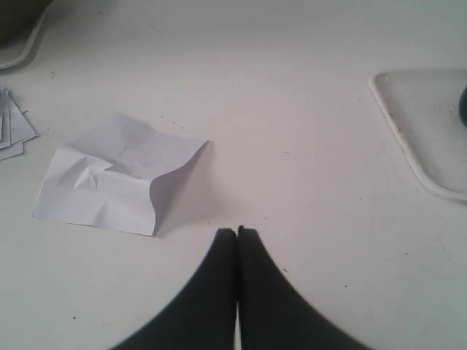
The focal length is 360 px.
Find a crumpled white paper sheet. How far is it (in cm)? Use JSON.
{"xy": [117, 171], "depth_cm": 29.4}
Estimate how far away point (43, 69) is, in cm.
46.2
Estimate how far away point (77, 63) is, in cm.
47.2
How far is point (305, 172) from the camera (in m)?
0.324
